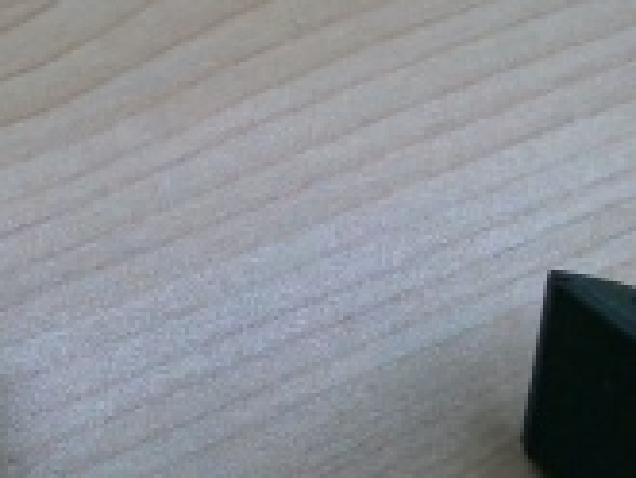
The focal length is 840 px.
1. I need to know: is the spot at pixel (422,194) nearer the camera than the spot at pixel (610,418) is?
Nope
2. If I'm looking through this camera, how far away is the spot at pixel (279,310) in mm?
120mm
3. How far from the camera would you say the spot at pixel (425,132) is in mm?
140mm
